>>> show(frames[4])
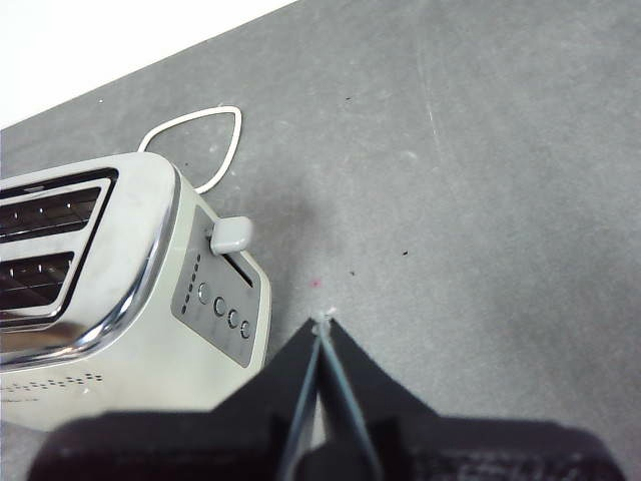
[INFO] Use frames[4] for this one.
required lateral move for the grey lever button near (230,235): Left
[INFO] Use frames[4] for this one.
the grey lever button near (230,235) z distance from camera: 314 mm
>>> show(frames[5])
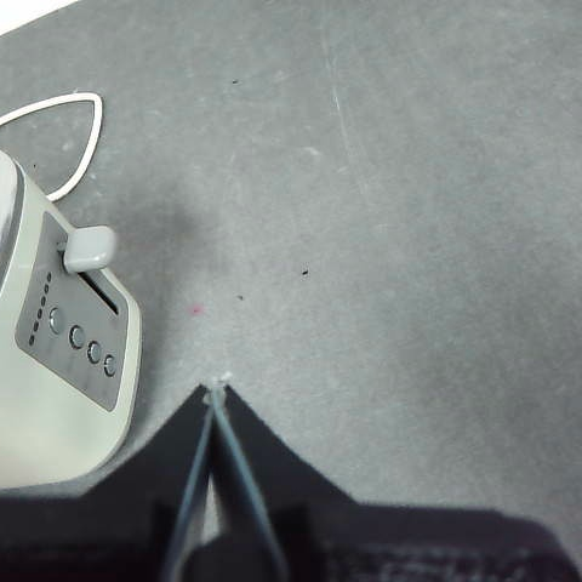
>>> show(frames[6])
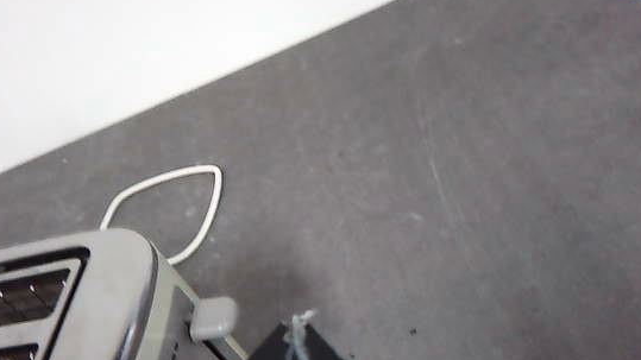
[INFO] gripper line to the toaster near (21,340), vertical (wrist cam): 92 mm down
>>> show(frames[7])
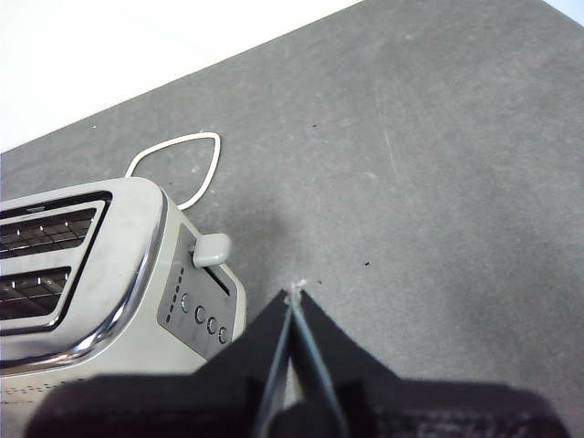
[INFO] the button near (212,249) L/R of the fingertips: Left
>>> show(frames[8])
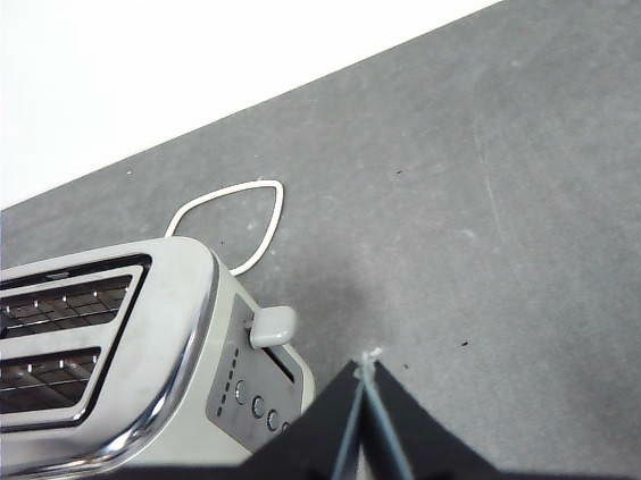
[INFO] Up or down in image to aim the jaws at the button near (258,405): Down
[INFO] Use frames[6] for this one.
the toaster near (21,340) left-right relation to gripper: Left
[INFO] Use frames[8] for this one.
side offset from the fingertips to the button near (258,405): 71 mm left
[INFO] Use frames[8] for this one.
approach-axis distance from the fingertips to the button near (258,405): 153 mm
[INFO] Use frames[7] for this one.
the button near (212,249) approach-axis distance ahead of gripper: 175 mm
